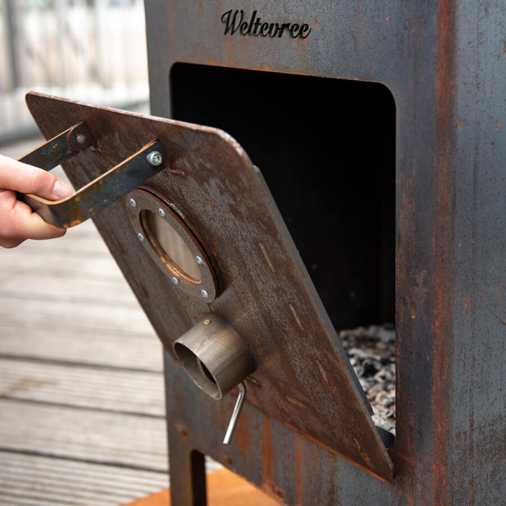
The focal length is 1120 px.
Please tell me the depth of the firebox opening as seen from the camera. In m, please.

1.523 meters

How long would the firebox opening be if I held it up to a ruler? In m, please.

0.515 meters

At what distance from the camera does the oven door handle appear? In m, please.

1.028 meters

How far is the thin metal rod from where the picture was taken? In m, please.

1.211 meters

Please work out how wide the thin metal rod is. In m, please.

0.007 meters

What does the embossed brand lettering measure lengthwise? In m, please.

0.092 meters

